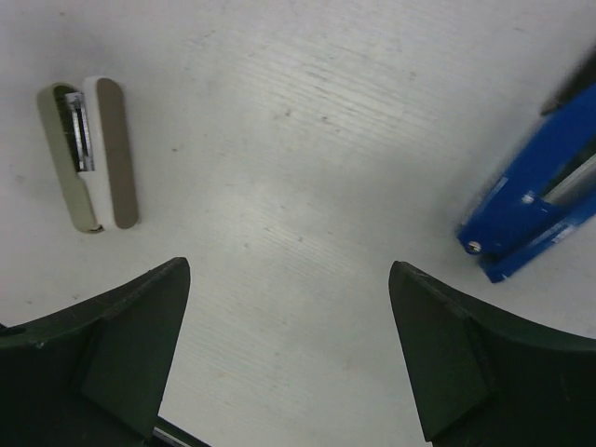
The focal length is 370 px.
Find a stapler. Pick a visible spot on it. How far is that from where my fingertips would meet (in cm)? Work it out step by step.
Where the fingertips would meet: pixel (288, 268), depth ≈ 14.9 cm
Stapler: pixel (84, 121), depth ≈ 24.4 cm
Ahead = object depth − fingertip depth = 24.4 − 14.9 = 9.5 cm
Right of the fingertips ≈ -13.9 cm
Down from the fingertips ≈ -8.6 cm
Total distance = √(ahead² + right² + down²) = √(9.5² + (-13.9)² + (-8.6)²) = 18.9 cm
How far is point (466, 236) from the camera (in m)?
0.20
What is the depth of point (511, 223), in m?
0.19
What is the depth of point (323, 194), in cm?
23.8
